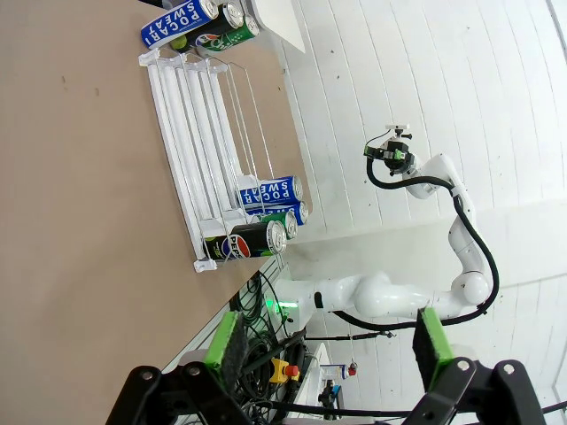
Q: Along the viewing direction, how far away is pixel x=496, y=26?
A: approx. 1419mm
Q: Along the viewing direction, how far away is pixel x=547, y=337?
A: approx. 1758mm
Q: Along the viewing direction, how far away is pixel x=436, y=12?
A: approx. 1537mm
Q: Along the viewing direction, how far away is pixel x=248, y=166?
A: approx. 750mm
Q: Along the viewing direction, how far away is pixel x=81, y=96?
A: approx. 345mm
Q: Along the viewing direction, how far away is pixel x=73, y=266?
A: approx. 318mm
